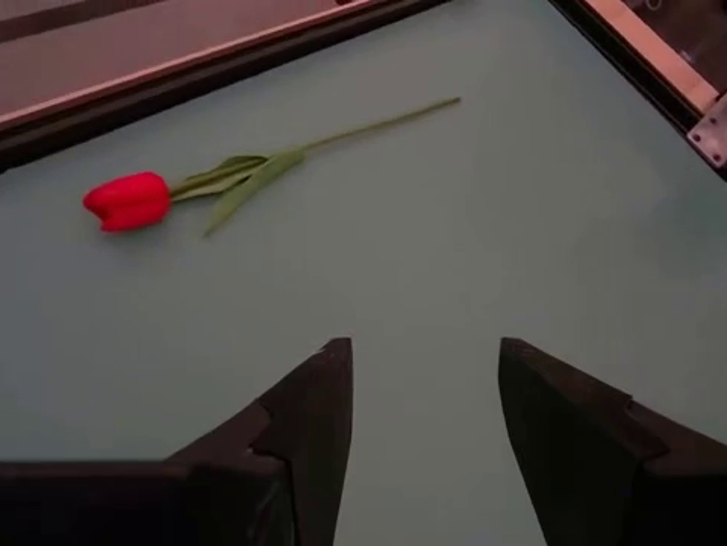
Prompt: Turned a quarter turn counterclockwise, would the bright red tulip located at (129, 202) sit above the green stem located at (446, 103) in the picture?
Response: No.

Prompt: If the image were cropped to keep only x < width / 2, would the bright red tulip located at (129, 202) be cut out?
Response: No.

